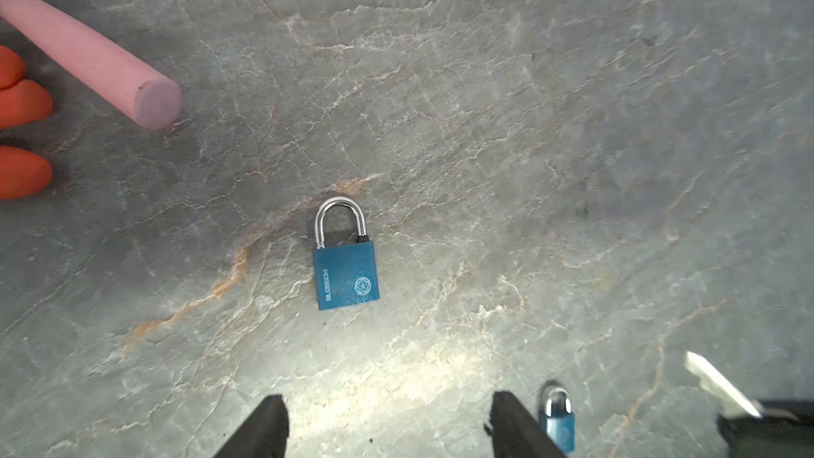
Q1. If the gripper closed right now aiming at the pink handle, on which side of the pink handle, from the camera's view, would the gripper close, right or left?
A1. right

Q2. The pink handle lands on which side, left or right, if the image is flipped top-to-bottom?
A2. left

